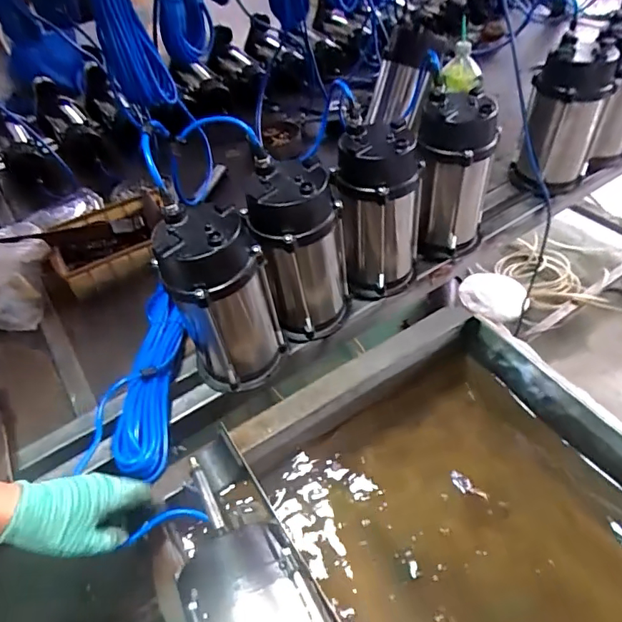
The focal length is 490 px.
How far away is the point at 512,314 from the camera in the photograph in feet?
4.805

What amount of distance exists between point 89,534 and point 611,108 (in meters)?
1.054

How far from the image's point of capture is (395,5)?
101.8 centimetres

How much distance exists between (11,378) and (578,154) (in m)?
1.053

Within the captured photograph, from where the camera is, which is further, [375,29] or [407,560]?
[375,29]

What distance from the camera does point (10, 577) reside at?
3.919ft

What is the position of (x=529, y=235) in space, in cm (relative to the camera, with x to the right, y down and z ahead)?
(86.2, -29.8, 195.0)

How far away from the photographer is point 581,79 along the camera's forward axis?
0.811 metres

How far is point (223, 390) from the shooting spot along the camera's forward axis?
0.727 meters

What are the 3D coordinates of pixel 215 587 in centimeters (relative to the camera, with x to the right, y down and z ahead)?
(-8.6, 24.9, 44.5)

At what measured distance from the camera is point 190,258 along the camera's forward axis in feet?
1.836

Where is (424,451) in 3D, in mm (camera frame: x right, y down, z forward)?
(191, 237, 833)

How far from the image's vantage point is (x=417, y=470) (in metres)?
0.824

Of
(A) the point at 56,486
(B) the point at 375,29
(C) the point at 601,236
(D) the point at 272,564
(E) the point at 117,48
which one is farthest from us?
(C) the point at 601,236

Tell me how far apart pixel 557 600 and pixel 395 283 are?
0.494 metres

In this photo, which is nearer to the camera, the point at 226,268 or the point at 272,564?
the point at 272,564

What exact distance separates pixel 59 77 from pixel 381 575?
61.57 inches

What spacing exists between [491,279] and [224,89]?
960 mm

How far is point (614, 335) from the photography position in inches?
64.83

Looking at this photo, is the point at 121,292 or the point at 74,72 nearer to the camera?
the point at 121,292

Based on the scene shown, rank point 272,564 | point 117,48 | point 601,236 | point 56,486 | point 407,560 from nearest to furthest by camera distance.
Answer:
point 272,564, point 56,486, point 407,560, point 117,48, point 601,236

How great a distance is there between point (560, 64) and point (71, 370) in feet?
3.081

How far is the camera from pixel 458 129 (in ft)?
2.294
